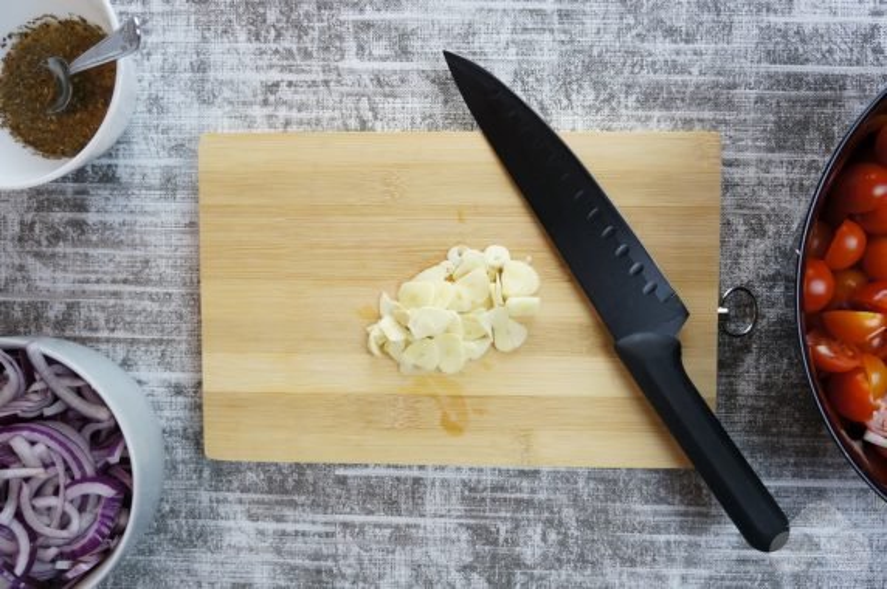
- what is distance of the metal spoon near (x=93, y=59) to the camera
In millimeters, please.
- approx. 632 millimeters
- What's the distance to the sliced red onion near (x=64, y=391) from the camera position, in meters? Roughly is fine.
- approx. 0.66 meters
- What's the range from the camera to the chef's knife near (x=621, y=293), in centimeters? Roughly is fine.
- approx. 66 centimeters
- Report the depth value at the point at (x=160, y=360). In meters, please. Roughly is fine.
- approx. 0.71 meters
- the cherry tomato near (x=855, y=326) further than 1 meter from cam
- no
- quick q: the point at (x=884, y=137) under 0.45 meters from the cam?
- no
